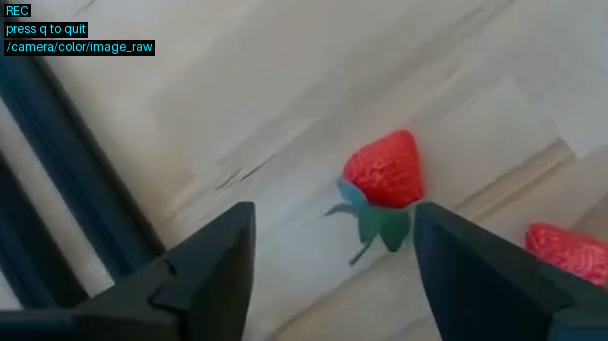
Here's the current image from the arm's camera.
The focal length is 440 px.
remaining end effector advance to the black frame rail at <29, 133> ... 4.2 inches
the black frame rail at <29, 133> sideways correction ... left 5.7 inches
